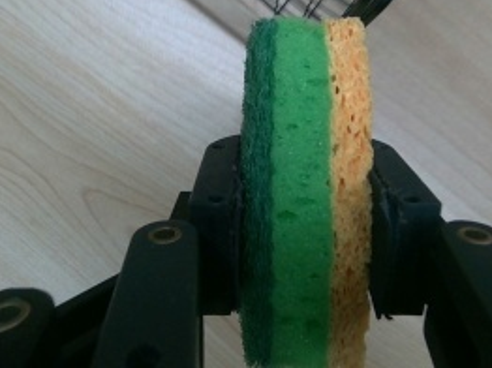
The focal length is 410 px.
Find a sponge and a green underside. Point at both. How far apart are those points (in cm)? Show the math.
Sponge: pixel (305, 128), depth ≈ 7.9 cm
Green underside: pixel (286, 89), depth ≈ 8.0 cm
Gap in the image plane ≈ 0.8 cm
Depth gap = 8.0 − 7.9 = 0.1 cm
Straight-line distance = √(gap in the image plane² + depth gap²) = √(0.8² + 0.1²) = 0.8 cm
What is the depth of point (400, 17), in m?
0.200
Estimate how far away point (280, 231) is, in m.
0.077
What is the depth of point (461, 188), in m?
0.197
